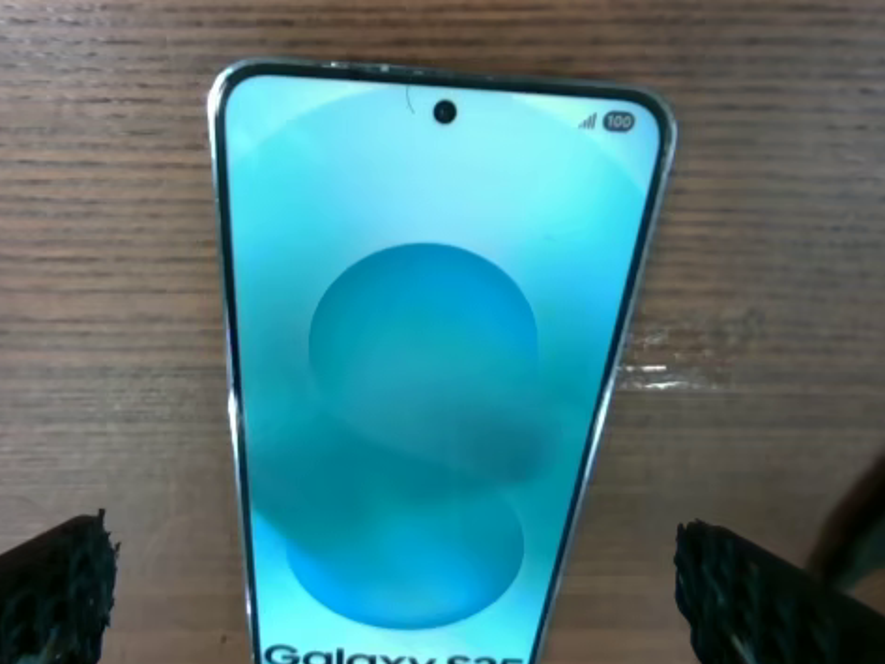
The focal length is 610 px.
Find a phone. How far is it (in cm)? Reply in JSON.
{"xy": [436, 195], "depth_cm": 9.6}
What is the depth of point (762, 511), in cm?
13.8
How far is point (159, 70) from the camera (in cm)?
9.4
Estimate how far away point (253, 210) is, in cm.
9.6
